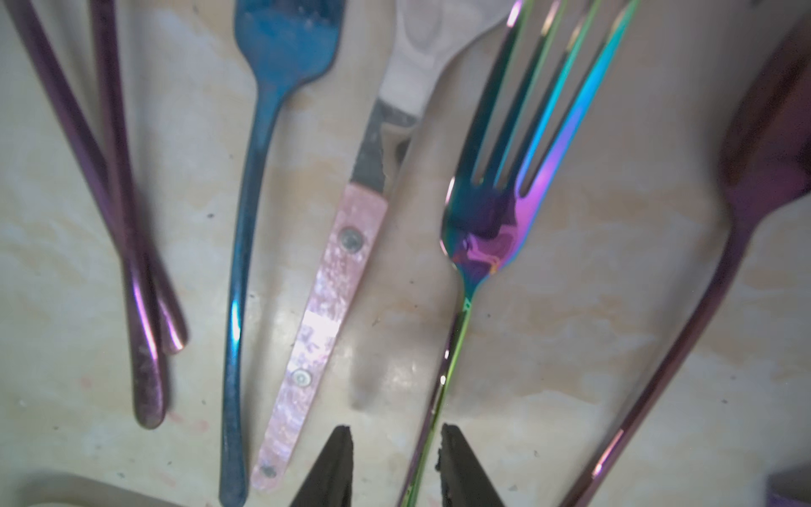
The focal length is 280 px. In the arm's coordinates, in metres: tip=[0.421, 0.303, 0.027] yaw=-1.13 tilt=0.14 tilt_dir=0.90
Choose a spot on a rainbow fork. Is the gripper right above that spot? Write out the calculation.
Rainbow fork: pixel (485, 228)
Going straight down, the gripper lands at: (416, 406)
Error right in the image ≈ 0.017 m
Error up in the image ≈ 0.060 m
Image right, in the arm's axes = (cos(yaw), sin(yaw)) = (cos(-1.13), sin(-1.13)) = (0.427, -0.904)
Image up, in the arm's axes = (-sin(yaw), cos(yaw)) = (0.904, 0.427)
Move = error right × image right + error up × image up = 0.017 × (0.427, -0.904) + 0.060 × (0.904, 0.427) = (0.061, 0.010) m
Target = tip + move = (0.421, 0.303) + (0.061, 0.010) = (0.482, 0.313) m
Length of the move = √(0.061² + 0.010²) = 0.062 m
Lined up (within 0.02 m)? 0.062 ≥ 0.02, so no
